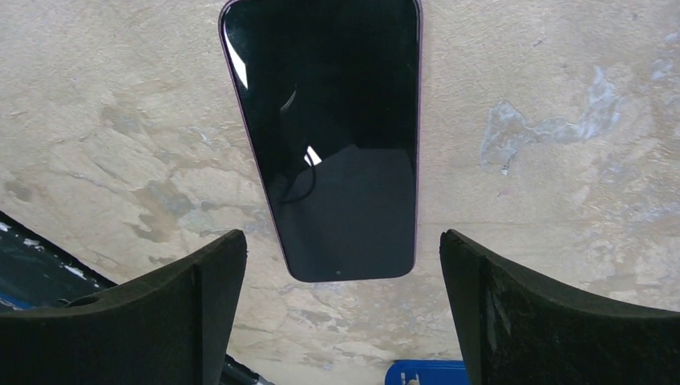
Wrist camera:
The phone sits 42 millimetres from the gripper's fingertips.
